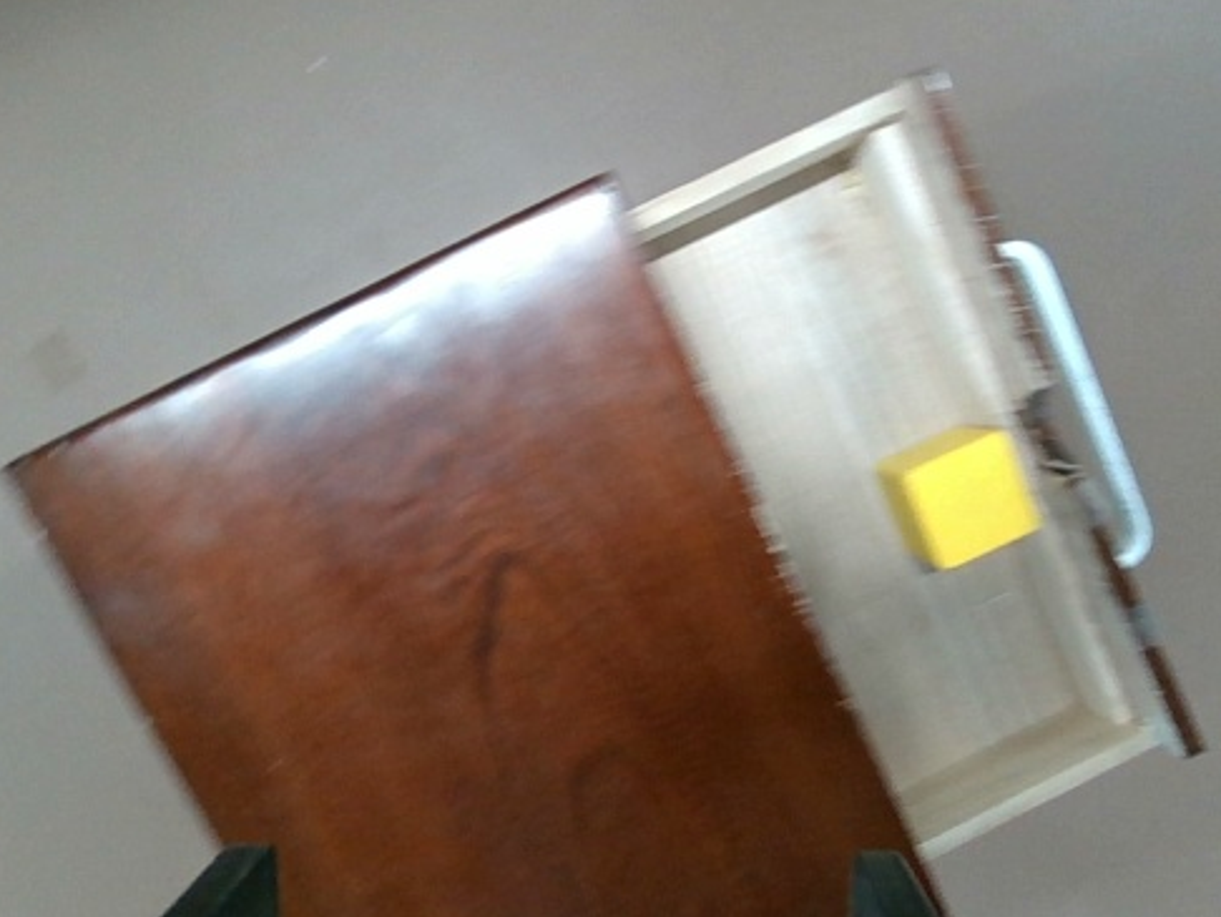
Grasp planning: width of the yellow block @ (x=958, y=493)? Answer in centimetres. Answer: 6.0
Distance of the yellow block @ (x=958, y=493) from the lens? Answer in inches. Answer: 17.1
